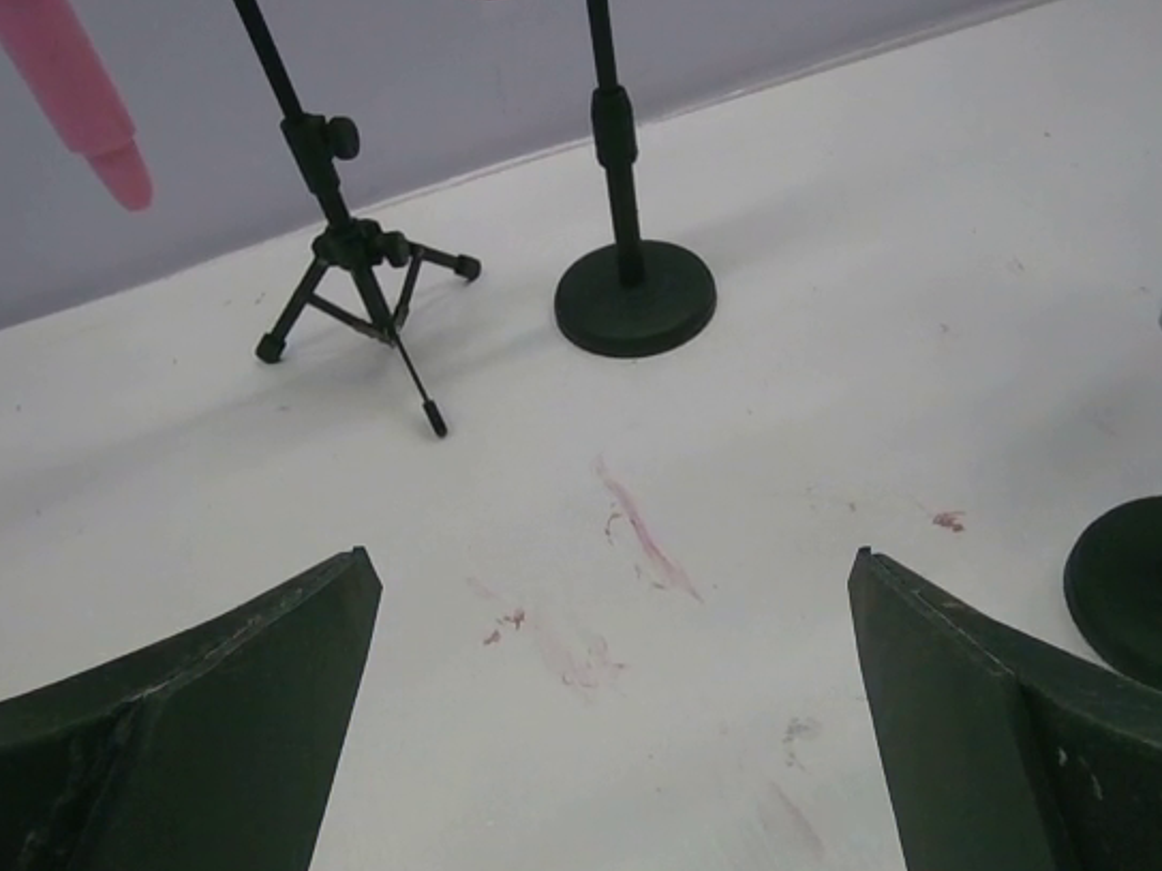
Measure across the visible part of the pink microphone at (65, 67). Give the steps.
Physical span ~ 3.2 cm
Endpoints: (31, 90), (94, 50)
Span in the image = sqrt((94 - 31)**2 + (90 - 50)**2) = 75 px
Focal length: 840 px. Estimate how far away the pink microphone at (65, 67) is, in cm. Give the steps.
Distance from the camera = focal length * physical span / span in the image = 840 * 3.2 / 75 = 35.8 cm
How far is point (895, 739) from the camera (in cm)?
12.4
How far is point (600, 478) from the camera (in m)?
0.478
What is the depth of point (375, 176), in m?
0.687
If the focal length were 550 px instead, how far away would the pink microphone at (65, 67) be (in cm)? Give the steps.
Distance from the camera = focal length * physical span / span in the image = 550 * 3.2 / 75 = 23.5 cm
